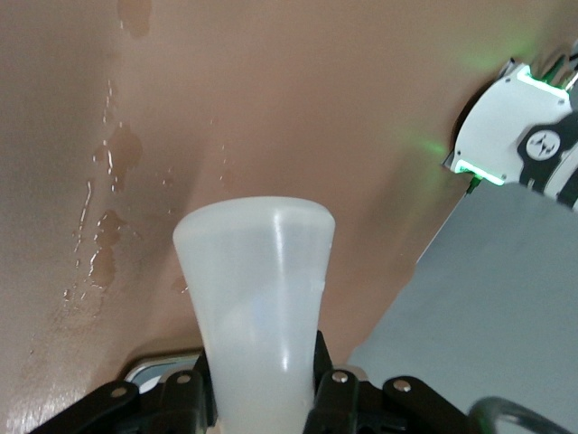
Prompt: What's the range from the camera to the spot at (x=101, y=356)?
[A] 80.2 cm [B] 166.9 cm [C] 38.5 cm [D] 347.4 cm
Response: [C] 38.5 cm

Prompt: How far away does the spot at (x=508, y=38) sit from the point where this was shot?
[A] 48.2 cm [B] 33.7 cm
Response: [A] 48.2 cm

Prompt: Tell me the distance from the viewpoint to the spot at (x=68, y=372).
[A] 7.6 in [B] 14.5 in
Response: [B] 14.5 in

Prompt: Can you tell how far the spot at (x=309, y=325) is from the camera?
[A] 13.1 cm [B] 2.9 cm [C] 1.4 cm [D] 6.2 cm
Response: [A] 13.1 cm

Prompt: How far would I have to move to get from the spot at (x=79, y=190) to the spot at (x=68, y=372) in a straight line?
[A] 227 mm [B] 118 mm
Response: [A] 227 mm

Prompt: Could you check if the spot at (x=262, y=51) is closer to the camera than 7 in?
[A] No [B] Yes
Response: [A] No

